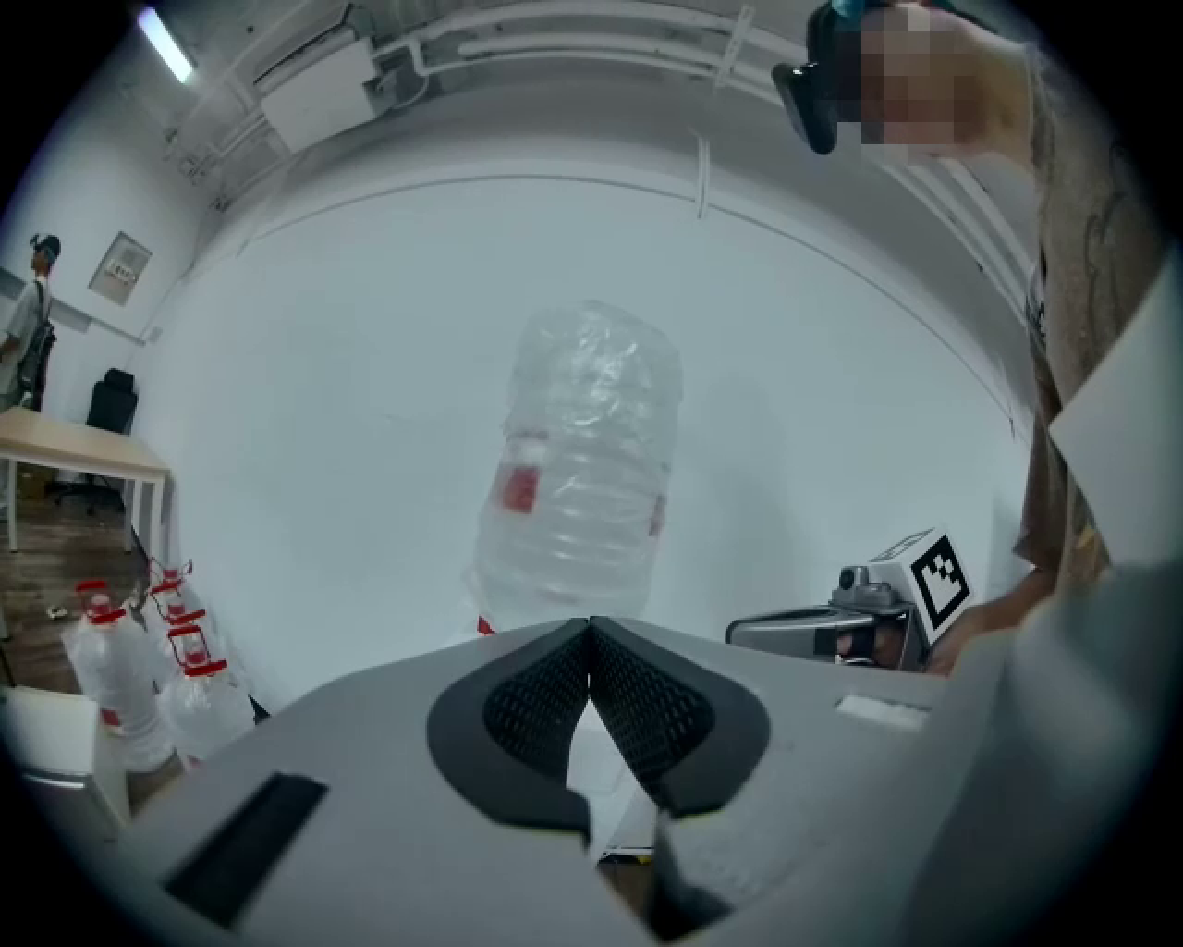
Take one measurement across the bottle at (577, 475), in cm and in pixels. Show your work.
Real size ≈ 21.8 cm
Edges: (501, 458), (665, 495)
Size in the image = √((665 - 501)² + (495 - 458)²) = 168 px
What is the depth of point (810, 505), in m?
0.574
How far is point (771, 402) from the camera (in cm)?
60.5
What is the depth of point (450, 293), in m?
0.637
